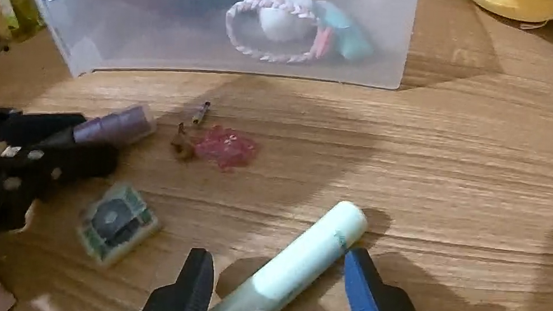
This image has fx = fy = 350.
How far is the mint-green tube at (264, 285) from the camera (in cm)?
12.2
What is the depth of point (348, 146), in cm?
16.7
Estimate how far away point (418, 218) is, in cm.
13.8
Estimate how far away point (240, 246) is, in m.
0.139
